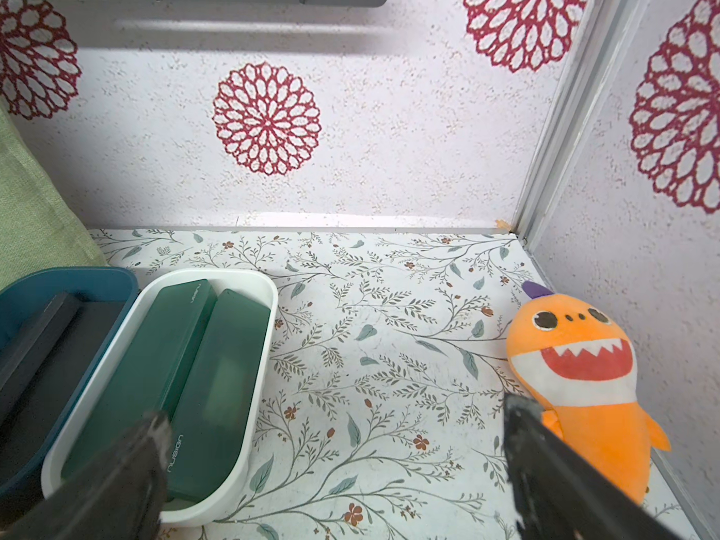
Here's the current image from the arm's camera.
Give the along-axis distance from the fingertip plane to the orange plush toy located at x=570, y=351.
19.5 cm
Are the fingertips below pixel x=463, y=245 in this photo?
yes
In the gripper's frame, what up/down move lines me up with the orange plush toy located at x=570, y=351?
15.9 cm down
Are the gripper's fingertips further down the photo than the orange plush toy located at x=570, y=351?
yes
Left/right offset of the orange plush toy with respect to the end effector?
22.6 cm right
